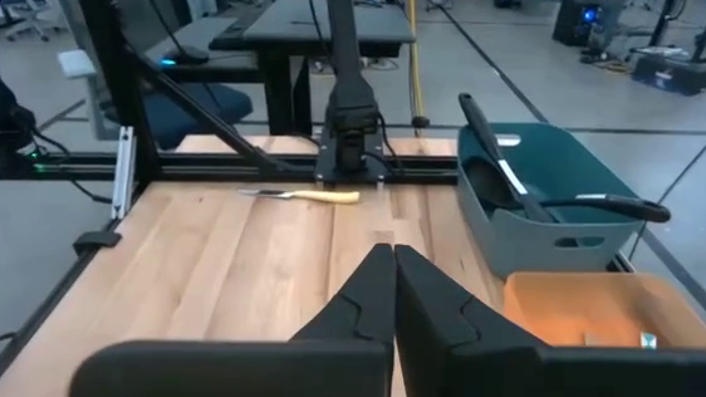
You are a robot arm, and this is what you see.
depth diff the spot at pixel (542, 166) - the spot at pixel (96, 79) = -0.852 meters
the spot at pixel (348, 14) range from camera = 0.653 meters
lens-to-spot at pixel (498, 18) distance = 5.932 meters
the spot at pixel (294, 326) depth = 0.483 meters
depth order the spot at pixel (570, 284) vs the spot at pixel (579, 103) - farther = the spot at pixel (579, 103)
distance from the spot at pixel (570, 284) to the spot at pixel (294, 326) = 0.326 meters
